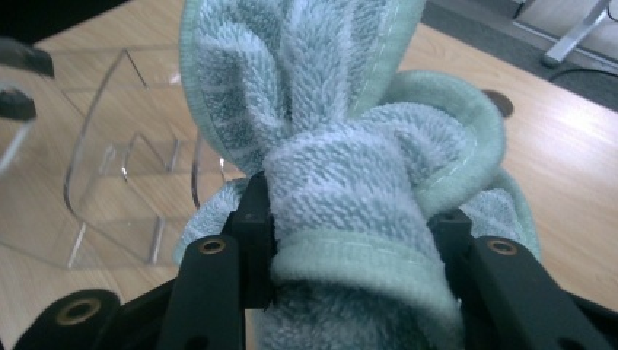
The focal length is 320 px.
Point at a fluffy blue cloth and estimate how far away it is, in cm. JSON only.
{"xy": [373, 142], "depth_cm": 7.4}
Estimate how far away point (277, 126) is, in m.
0.084
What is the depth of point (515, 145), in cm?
35.1
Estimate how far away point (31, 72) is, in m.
0.274
